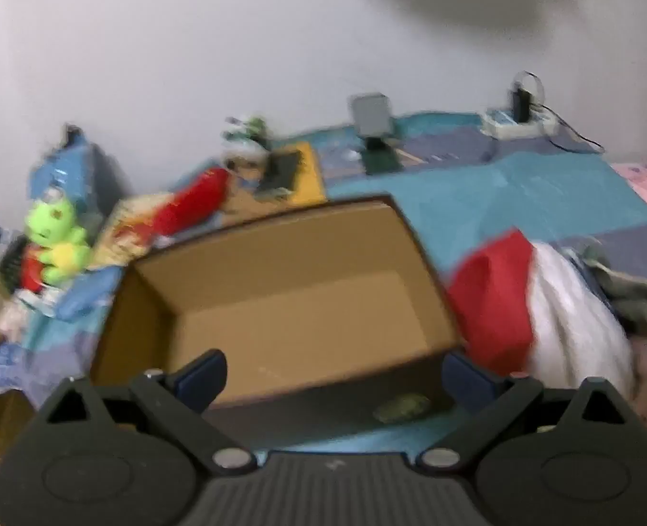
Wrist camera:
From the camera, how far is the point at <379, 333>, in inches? 15.0in.
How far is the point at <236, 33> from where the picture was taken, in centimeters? 57.8cm.
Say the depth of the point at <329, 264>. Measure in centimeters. 43.5cm.
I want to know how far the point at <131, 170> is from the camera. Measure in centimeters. 75.9cm.
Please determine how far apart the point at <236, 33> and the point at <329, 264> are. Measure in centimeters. 50.8cm.
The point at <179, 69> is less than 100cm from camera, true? Yep.
